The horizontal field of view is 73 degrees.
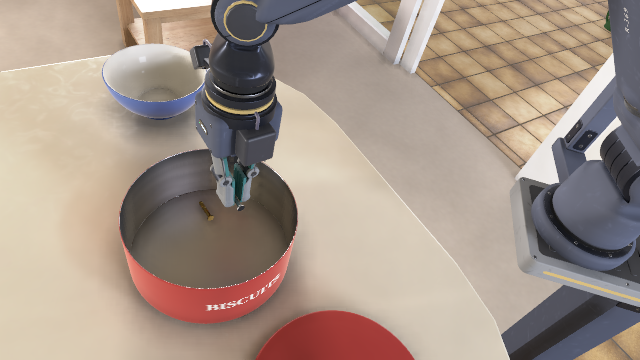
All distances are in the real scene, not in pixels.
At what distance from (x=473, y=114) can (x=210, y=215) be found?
2.20 meters

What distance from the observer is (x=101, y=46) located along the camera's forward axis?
2.25m

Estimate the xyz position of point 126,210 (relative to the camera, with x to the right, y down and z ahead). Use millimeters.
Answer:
(-220, 35, 494)

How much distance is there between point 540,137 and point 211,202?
2.33 m

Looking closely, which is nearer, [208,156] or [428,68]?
[208,156]

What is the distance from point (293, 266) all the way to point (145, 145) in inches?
11.52

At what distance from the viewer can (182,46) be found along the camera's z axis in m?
2.14

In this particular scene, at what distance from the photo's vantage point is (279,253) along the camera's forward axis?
0.56 m

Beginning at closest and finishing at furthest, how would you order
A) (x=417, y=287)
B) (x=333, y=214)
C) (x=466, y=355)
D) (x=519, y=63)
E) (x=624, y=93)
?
1. (x=624, y=93)
2. (x=466, y=355)
3. (x=417, y=287)
4. (x=333, y=214)
5. (x=519, y=63)

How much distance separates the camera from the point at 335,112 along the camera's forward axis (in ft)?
7.38

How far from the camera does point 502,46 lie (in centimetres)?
309.8

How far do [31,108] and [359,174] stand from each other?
1.670 feet

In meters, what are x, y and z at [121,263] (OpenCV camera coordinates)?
(-0.238, 0.100, 0.520)

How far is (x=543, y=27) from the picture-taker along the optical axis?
3448 millimetres

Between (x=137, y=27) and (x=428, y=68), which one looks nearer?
(x=137, y=27)

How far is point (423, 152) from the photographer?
217.3cm

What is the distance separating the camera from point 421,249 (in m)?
0.62

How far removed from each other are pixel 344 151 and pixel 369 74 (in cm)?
192.4

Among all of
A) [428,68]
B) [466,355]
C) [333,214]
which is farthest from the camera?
[428,68]

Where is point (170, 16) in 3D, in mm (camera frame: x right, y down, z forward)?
(-626, -684, 1817)

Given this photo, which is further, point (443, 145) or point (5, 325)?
point (443, 145)

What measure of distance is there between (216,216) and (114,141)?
0.670 feet

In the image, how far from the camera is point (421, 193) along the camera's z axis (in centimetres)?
198.2
